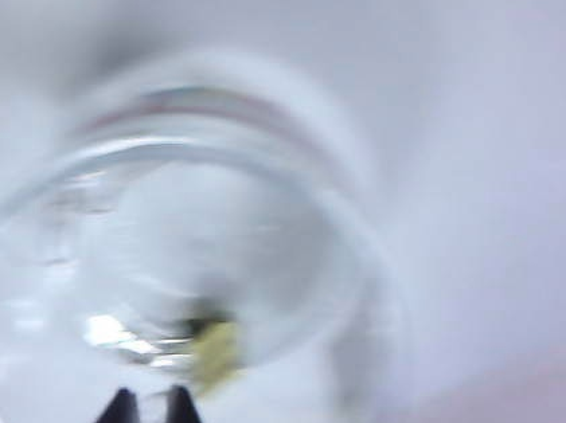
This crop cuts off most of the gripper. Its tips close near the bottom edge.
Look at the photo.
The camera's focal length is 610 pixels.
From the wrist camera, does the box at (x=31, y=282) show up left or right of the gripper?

left

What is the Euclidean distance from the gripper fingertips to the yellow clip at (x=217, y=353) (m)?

0.107 m

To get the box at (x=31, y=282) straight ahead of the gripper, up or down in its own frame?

down

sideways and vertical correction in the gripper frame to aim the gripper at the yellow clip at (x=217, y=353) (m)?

right 0.009 m, down 0.072 m

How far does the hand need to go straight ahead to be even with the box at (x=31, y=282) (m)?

0.087 m

